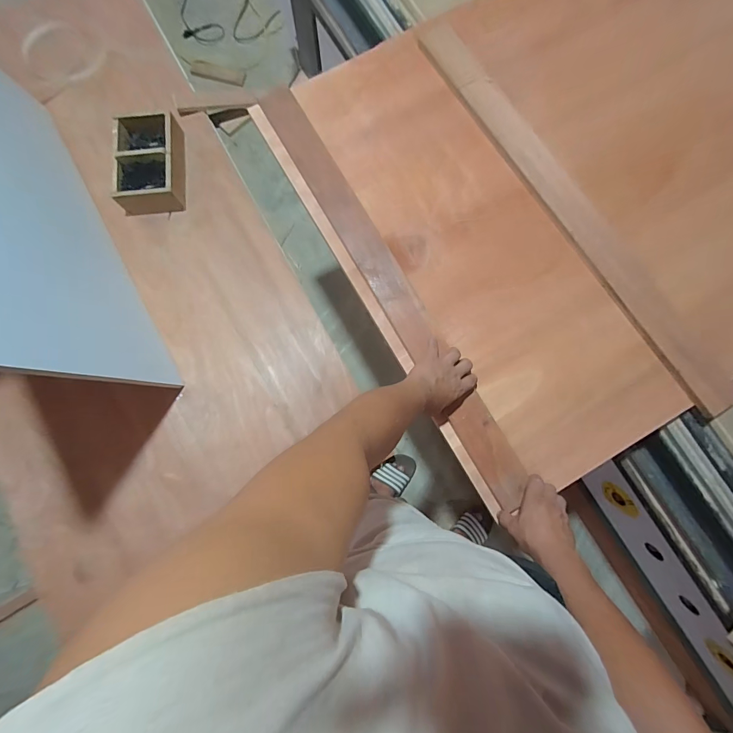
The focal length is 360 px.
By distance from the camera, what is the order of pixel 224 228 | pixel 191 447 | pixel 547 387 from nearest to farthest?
1. pixel 547 387
2. pixel 191 447
3. pixel 224 228

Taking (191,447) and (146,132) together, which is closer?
(191,447)

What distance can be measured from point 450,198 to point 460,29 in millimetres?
431

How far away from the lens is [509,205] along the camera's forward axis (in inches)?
29.64

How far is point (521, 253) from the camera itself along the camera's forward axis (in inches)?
29.00

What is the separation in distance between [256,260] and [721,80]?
137.2 centimetres

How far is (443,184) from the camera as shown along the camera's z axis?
0.772 m

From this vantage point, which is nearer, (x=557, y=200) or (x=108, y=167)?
(x=557, y=200)

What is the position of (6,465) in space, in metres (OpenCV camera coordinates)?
(-1.250, 0.342, 1.260)

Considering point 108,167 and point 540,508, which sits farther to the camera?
point 108,167

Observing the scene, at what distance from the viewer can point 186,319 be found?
1.338 metres

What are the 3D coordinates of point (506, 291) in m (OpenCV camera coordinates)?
(0.283, -0.152, 0.734)

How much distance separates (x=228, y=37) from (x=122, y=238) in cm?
120.6

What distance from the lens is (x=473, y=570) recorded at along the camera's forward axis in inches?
12.79

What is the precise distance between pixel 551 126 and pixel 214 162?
4.098ft

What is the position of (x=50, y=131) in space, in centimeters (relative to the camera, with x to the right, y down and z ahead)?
(-122.8, -91.3, 141.3)

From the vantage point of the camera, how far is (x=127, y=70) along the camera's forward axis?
162.3cm

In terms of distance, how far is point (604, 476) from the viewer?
40.98 inches

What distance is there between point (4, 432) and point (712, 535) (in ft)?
6.696

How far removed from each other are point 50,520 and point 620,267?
1855 mm

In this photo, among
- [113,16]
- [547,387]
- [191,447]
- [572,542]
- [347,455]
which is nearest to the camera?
[347,455]

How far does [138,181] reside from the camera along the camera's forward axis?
4.382 feet

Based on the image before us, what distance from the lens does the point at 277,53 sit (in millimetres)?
1683
